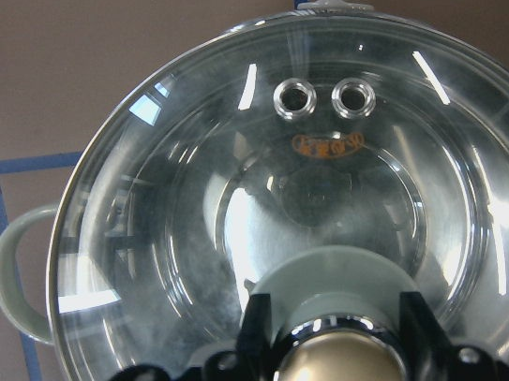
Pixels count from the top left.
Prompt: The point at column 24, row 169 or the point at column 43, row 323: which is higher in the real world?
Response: The point at column 43, row 323 is higher.

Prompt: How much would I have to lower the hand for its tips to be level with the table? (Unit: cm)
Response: The tips are 16.0cm up.

